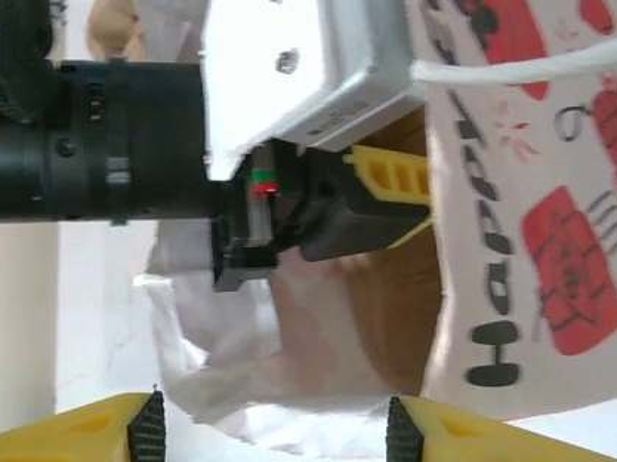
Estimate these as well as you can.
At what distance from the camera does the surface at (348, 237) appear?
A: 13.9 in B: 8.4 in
B
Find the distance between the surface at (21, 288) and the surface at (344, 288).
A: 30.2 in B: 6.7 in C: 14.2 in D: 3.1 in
A
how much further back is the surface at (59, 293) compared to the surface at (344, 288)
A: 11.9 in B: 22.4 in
B
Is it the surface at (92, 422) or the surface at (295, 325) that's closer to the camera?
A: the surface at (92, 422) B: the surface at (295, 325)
A
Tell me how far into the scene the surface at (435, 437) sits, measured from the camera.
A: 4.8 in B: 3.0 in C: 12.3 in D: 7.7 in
B
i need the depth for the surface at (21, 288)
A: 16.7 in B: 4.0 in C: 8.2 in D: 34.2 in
D
